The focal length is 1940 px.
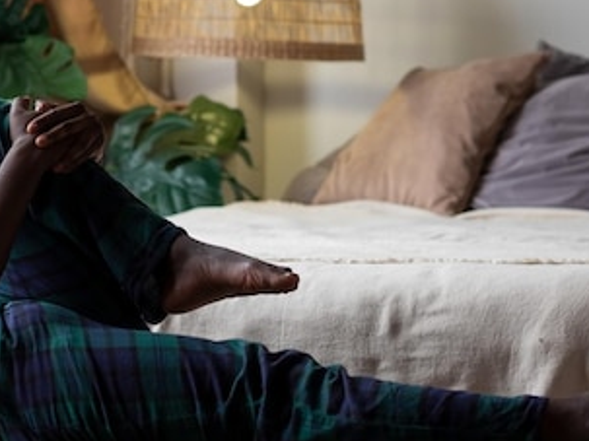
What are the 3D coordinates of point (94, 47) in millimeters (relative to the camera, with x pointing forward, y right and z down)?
(5488, -568, -491)

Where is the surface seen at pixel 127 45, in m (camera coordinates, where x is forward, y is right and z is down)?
(5.72, -0.49, -0.52)

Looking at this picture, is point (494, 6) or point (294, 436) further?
point (494, 6)

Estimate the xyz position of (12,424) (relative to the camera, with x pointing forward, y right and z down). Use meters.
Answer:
(2.68, -0.39, 0.28)

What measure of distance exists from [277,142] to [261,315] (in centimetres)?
272

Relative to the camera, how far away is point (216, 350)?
2589 mm

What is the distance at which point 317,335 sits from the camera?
3.18 m

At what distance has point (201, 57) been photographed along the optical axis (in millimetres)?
5390

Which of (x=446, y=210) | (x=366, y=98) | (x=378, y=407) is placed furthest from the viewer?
(x=366, y=98)

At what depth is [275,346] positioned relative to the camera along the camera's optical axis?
3212 millimetres

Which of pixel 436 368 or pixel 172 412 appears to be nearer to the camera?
pixel 172 412

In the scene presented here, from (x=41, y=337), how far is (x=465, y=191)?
244cm

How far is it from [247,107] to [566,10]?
100 centimetres

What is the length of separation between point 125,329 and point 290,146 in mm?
3226

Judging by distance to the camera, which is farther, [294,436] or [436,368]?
[436,368]

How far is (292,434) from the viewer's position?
252 centimetres

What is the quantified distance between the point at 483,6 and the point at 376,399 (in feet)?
10.6

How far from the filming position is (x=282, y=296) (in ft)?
10.6

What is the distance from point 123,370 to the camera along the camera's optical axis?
2591 millimetres

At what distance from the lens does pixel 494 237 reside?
3996mm

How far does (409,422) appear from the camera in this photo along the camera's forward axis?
249 centimetres

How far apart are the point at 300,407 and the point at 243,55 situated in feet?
9.21

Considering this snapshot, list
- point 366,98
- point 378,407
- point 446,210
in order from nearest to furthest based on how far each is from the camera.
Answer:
1. point 378,407
2. point 446,210
3. point 366,98
